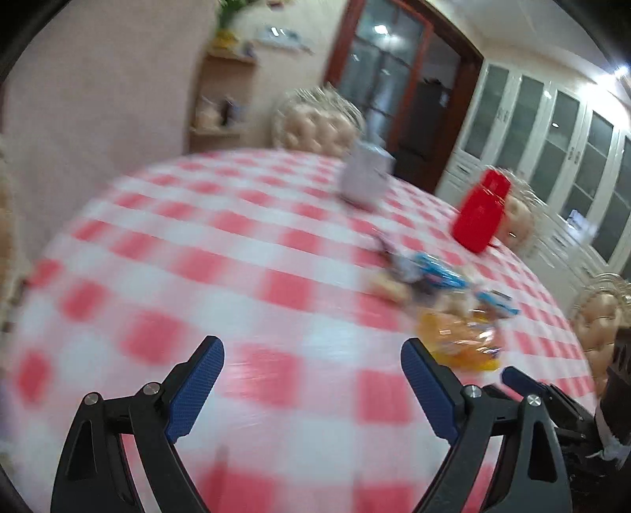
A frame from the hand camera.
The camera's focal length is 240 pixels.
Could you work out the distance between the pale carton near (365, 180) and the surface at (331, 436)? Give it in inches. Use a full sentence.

Measured point to point, the pale carton near (365, 180) and the surface at (331, 436) are 18.5 inches apart.

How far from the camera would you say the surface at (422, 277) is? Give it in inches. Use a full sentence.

The distance between the lens and the surface at (422, 277) is 11.7 inches.

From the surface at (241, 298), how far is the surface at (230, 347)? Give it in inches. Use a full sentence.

A string stretched from the surface at (241, 298) to the surface at (230, 347) would measure 2.4 inches.

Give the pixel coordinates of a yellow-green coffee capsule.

There isn't a yellow-green coffee capsule in this view.

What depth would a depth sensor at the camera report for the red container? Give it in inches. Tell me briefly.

The red container is at a depth of 19.9 inches.

